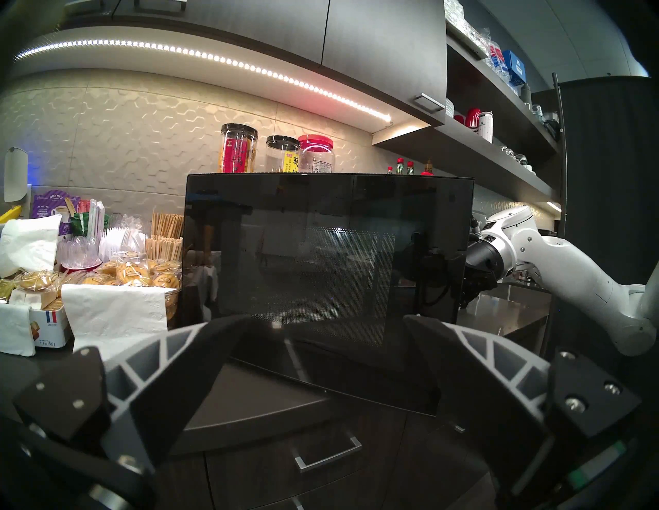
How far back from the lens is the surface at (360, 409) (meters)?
The depth is 0.376 m.
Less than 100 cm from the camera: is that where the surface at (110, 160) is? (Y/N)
Y
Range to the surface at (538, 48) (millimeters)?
I'd estimate 1582 mm.
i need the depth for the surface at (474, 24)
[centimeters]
Estimated at 131.3 cm.
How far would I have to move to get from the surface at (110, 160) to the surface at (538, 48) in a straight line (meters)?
Looks like 3.080 m.
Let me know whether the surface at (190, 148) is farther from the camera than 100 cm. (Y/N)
N
